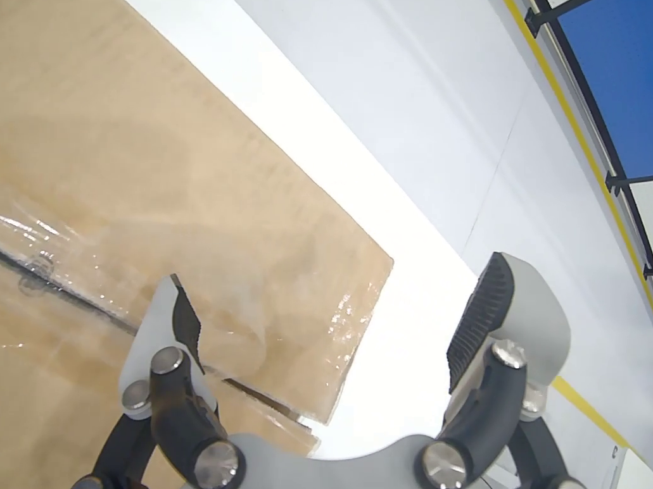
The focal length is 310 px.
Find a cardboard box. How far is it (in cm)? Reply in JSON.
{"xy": [98, 159], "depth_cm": 13.6}
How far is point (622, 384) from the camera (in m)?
2.67
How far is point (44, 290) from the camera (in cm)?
12.6
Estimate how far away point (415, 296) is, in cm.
46.5
